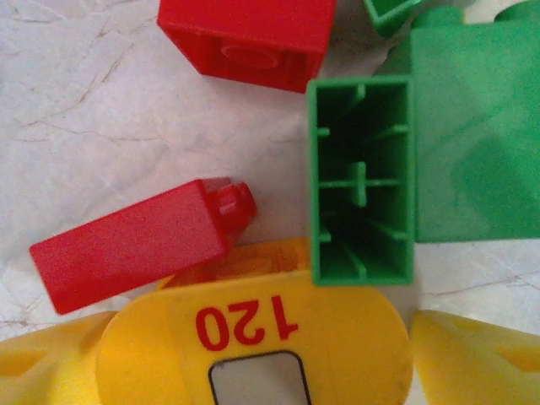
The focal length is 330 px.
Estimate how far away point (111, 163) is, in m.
0.094
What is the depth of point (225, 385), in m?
0.064
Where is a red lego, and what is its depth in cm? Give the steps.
Location: (179, 229)
Edge pixels: (133, 205), (162, 277)
Size in pixels = sqrt((162 - 133)^2 + (277 - 205)^2) = 78 px
Actual size: about 1.5 cm
Distance = focal length * actual size / size in pixels = 330 * 1.5 / 78 = 6.3 cm
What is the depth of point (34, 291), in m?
0.100
